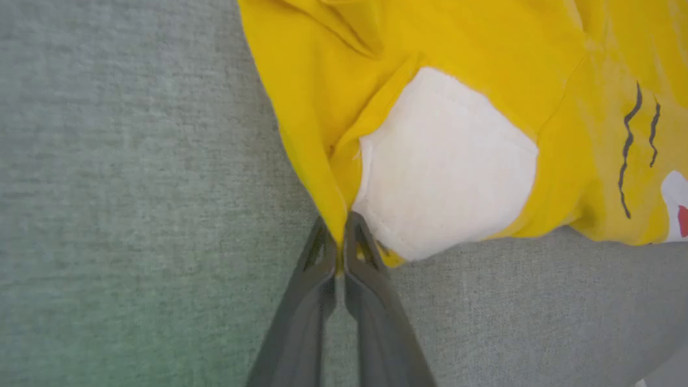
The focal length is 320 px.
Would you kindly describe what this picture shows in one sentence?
A gripper with two dark fingers holds the edge of a crumpled yellow cloth item bearing a white patch and dark wavy lines, above a grey-green textured surface.
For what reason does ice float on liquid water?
Ice floats because it is less dense than liquid water.
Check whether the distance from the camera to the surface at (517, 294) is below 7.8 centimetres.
no
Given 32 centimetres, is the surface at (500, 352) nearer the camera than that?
yes
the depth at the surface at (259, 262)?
9.7 centimetres
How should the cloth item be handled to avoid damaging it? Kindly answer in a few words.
Grip gently and avoid pulling hard.
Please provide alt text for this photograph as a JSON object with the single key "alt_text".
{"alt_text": "A dark two-fingered gripper pinching the edge of a yellow cloth item with a white patch, on a grey-green fabric surface."}
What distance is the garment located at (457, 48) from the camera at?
11.5 centimetres
